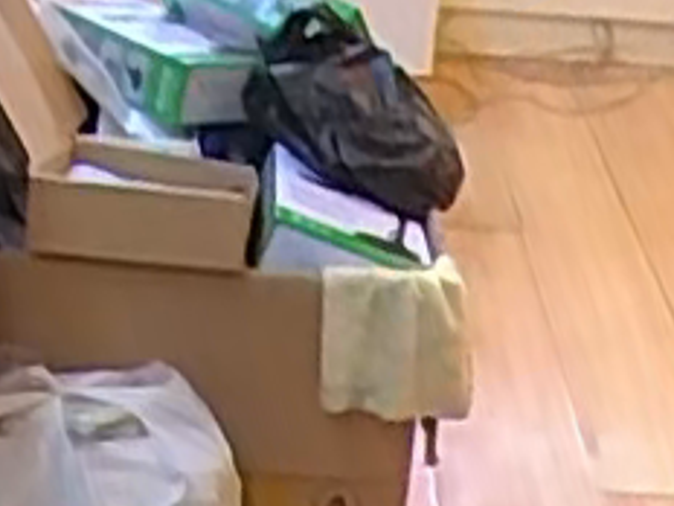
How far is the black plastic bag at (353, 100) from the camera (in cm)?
186.5
